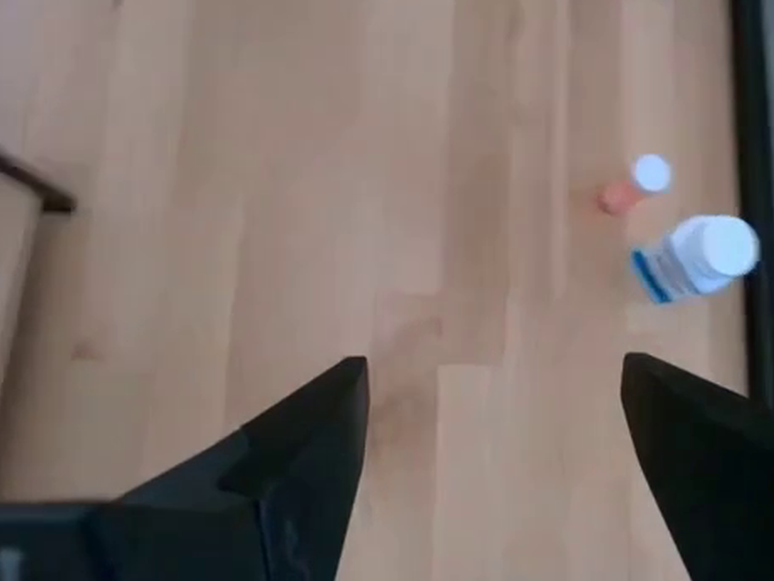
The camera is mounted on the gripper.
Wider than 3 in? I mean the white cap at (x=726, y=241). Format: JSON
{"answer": false}
